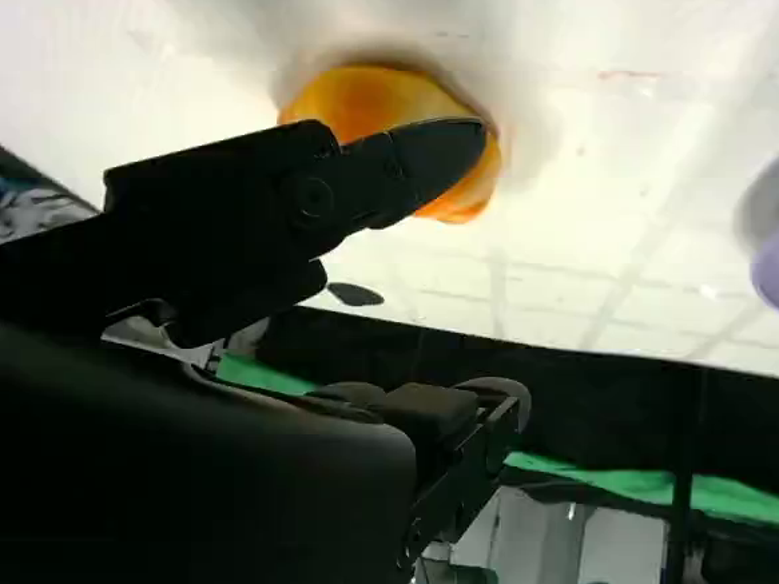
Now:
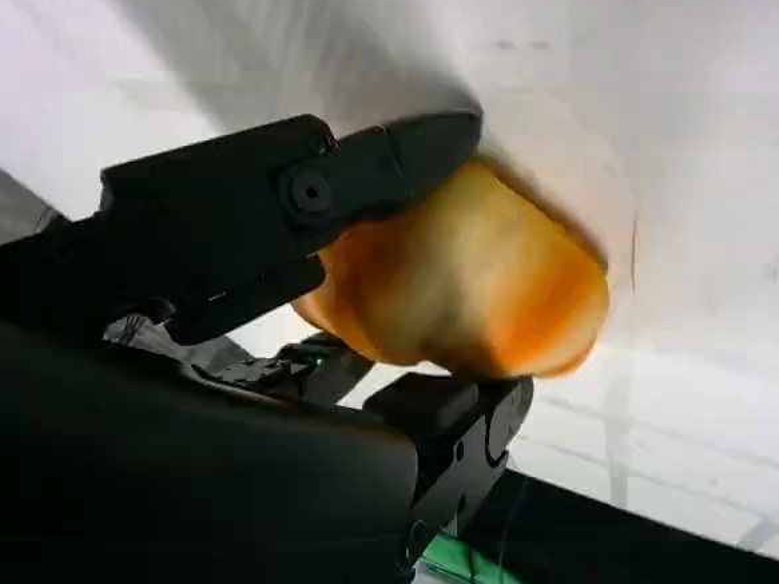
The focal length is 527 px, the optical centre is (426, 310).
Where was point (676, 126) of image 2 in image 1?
[540, 72]
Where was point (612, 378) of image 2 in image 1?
[498, 229]
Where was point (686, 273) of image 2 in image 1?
[544, 152]
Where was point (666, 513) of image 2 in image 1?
[531, 336]
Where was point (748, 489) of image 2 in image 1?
[583, 299]
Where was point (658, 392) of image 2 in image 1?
[527, 234]
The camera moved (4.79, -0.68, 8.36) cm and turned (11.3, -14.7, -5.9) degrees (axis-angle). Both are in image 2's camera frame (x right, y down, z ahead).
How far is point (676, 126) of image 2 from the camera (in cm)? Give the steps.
In image 1: (540, 72)
Lens distortion: small
With the camera's turn undone = (540, 72) rotated by (-11.3, 14.7, 5.9) degrees = (700, 192)
Parallax in y = 192 - 126 = 66 px
Pixels from centre = 192 - 310 = -118 px
Depth = (focal length * move down - pixels from centre * move ahead) / parallax = (527 * (-0.68) - (-118) * 8.36) / 66 = (-358.36 - (-986.48)) / 66 = 628.12 / 66 = 9.5 cm
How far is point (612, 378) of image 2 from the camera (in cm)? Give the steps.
In image 1: (498, 229)
Lens distortion: small
With the camera's turn undone = (498, 229) rotated by (-11.3, 14.7, 5.9) degrees = (646, 348)
Parallax in x = 646 - 612 = 34 px
Pixels from centre = 646 - 426 = 220 px
Depth = (focal length * move right - pixels from centre * move ahead) / parallax = (527 * 4.79 - 220 * 8.36) / 34 = (2524.33 - 1839.2) / 34 = 685.13 / 34 = 20.2 cm
